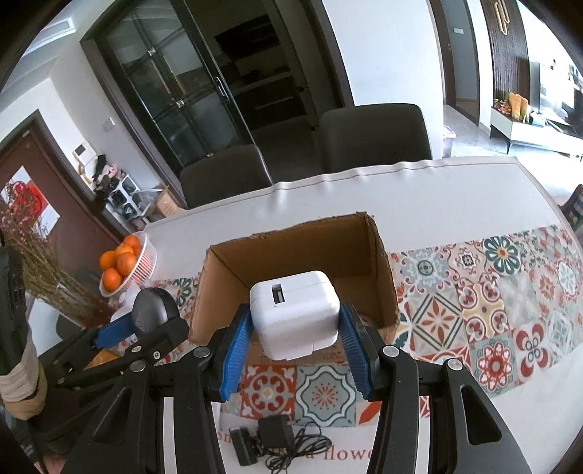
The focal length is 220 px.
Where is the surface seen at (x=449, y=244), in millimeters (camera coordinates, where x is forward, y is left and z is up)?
(355, -295, 12)

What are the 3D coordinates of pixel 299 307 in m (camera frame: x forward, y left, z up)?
(0.103, -0.002, -0.026)

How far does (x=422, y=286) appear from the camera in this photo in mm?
332

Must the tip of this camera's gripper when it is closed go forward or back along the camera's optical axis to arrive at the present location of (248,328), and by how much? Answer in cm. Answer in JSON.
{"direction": "back", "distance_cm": 2.4}

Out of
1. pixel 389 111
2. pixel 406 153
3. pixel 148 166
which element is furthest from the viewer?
pixel 148 166

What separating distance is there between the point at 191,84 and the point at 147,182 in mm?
940

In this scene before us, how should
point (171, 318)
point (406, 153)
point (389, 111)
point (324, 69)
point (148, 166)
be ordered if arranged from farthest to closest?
1. point (148, 166)
2. point (324, 69)
3. point (406, 153)
4. point (389, 111)
5. point (171, 318)

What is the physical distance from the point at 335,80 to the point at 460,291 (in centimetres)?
137.0

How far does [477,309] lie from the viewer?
0.882 ft

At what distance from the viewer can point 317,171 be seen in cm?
184.1

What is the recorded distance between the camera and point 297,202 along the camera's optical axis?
566 mm

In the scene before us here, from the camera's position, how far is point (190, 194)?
761 mm

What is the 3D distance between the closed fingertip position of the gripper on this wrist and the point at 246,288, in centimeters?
29.3

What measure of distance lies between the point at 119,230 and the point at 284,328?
2.277 meters

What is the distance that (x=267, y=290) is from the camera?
112 mm

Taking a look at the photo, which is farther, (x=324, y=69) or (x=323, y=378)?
(x=324, y=69)

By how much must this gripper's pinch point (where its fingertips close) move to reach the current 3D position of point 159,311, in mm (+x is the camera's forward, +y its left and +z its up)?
(5, 97, -6)

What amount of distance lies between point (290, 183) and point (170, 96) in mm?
1354

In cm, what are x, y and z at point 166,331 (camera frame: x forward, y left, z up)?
(12.4, 8.5, -5.3)

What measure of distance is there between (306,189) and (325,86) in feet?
3.629

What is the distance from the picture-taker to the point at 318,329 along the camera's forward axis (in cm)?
11.0

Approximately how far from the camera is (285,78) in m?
2.416

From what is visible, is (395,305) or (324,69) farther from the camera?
(324,69)

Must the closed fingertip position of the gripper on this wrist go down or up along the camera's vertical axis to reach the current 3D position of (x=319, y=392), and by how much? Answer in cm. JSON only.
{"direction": "down", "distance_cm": 17.4}

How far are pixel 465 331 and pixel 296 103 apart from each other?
131.24 inches

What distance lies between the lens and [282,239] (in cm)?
30.0

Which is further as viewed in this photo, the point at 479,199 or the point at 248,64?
the point at 248,64
